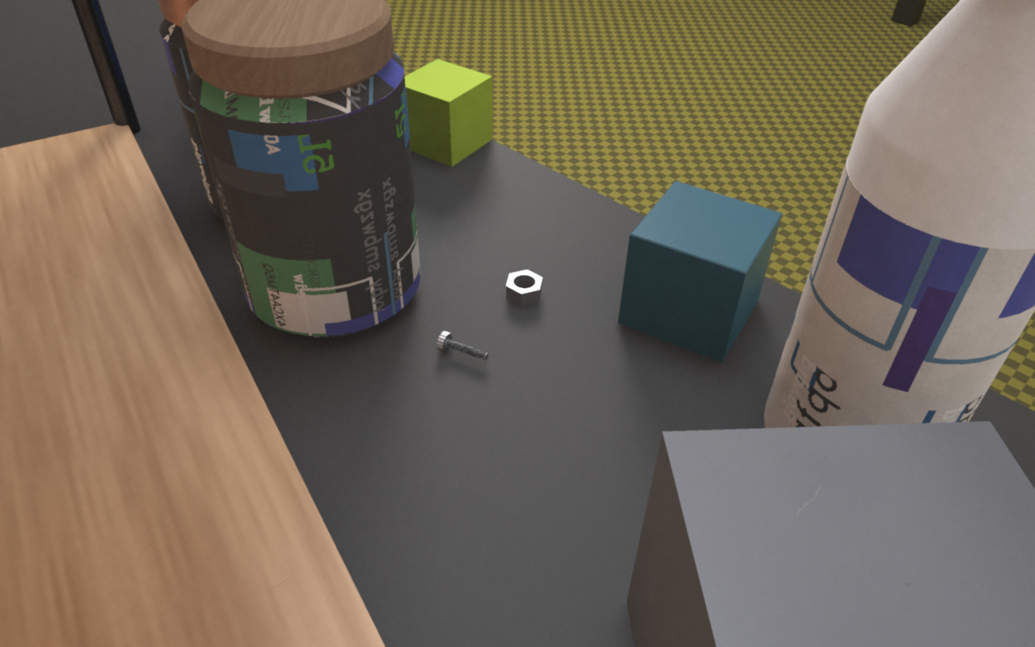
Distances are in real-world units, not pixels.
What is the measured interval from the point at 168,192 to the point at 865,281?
297mm

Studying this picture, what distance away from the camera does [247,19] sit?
232 mm

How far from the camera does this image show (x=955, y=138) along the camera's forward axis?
0.170 meters

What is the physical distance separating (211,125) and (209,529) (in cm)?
11.7

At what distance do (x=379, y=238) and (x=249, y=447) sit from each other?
0.259ft

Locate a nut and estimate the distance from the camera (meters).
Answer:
(524, 282), 0.311 meters

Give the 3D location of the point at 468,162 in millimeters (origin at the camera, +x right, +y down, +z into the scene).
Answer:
(-24, -78, 385)

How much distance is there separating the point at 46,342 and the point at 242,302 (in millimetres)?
66

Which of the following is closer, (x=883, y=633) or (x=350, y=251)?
(x=883, y=633)

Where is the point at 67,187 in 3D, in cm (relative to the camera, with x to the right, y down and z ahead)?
(-20.0, -6.0, 35.2)

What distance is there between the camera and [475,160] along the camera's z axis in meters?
0.386

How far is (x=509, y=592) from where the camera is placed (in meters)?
0.215

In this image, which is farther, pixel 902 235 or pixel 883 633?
pixel 902 235

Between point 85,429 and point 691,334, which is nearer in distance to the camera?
point 85,429

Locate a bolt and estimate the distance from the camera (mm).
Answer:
(448, 343), 282 mm

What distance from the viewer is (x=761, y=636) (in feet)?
0.440

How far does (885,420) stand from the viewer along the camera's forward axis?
0.712 feet

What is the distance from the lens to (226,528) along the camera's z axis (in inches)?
8.76

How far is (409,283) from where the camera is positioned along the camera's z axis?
293 mm
